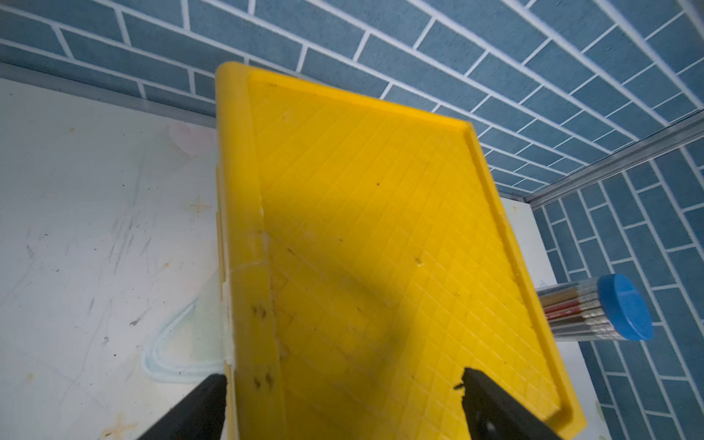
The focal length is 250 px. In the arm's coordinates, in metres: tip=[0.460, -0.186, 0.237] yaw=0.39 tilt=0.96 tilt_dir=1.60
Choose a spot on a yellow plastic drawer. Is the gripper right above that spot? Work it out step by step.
Yellow plastic drawer: at (377, 288)
Going straight down, the gripper lands at: (342, 374)
Gap right in the image ≈ 0.018 m
Gap up in the image ≈ 0.033 m
Image right, in the arm's axes = (cos(yaw), sin(yaw)) = (cos(0.39), sin(0.39)) = (0.925, 0.380)
Image up, in the arm's axes = (-sin(yaw), cos(yaw)) = (-0.380, 0.925)
Move = gap right * image right + gap up * image up = 0.018 * (0.925, 0.380) + 0.033 * (-0.380, 0.925) = (0.004, 0.037) m
New position = tip + move = (0.460, -0.186) + (0.004, 0.037) = (0.464, -0.149) m
Length of the move = sqrt(0.004^2 + 0.037^2) = 0.037 m
Lined up (within 0.02 m)? 0.037 >= 0.02, so no
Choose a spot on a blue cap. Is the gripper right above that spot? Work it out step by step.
Blue cap: at (624, 307)
Going straight down, the gripper lands at: (342, 374)
Gap right in the image ≈ 0.340 m
Gap up in the image ≈ 0.045 m
Image right, in the arm's axes = (cos(yaw), sin(yaw)) = (cos(0.39), sin(0.39)) = (0.925, 0.380)
Image up, in the arm's axes = (-sin(yaw), cos(yaw)) = (-0.380, 0.925)
Move = gap right * image right + gap up * image up = 0.340 * (0.925, 0.380) + 0.045 * (-0.380, 0.925) = (0.297, 0.171) m
New position = tip + move = (0.460, -0.186) + (0.297, 0.171) = (0.757, -0.015) m
Length of the move = sqrt(0.297^2 + 0.171^2) = 0.343 m
Lined up (within 0.02 m)? 0.343 >= 0.02, so no
